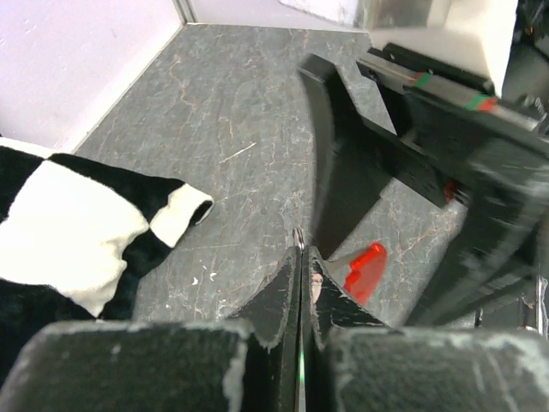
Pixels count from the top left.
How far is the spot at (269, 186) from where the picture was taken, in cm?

57.4 cm

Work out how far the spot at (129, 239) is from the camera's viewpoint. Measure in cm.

49.1 cm

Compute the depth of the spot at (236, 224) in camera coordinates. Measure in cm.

54.7 cm

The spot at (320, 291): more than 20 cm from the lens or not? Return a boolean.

False

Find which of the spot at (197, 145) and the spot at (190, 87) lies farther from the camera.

The spot at (190, 87)

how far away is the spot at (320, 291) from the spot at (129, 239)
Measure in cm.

44.2 cm

